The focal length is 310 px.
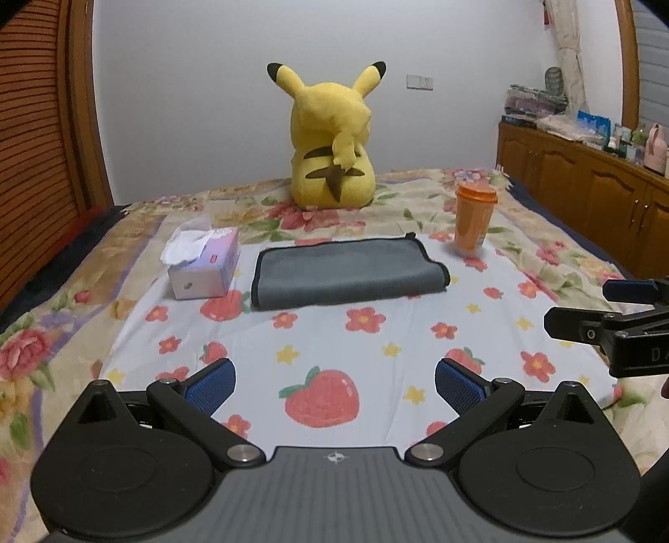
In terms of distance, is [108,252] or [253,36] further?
[253,36]

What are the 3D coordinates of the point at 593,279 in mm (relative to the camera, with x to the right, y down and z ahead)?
(580, -21, 531)

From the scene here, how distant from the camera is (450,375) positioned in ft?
0.405

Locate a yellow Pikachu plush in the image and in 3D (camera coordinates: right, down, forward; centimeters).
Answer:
[335,142], at (-0.9, -36.7, 72.1)

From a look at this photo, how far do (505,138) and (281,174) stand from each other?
1488mm

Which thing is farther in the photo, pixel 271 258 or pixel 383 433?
pixel 271 258

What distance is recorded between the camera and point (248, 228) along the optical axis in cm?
74.6

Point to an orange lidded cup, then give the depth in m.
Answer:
(475, 219), 0.526 m

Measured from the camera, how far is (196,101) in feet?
4.596

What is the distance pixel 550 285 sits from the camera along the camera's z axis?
516 mm

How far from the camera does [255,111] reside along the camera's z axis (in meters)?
1.504

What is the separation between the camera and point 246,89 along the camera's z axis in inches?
56.06

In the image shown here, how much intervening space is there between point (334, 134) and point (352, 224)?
0.791 feet

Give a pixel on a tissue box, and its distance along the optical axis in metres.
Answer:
(205, 265), 0.441 metres

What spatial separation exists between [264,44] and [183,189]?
1.004 meters

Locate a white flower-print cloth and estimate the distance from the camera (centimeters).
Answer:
(335, 351), 37.3 centimeters

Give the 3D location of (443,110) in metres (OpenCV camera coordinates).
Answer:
(0.653, -1.116, 1.628)

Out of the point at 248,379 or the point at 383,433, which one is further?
the point at 248,379

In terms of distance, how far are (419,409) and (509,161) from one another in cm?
199.2

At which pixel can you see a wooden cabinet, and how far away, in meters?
[586,176], 1.071 meters

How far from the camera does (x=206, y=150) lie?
157.9cm

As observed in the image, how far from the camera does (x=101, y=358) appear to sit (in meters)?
0.359

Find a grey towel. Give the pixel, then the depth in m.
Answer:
(347,274), 0.490 m
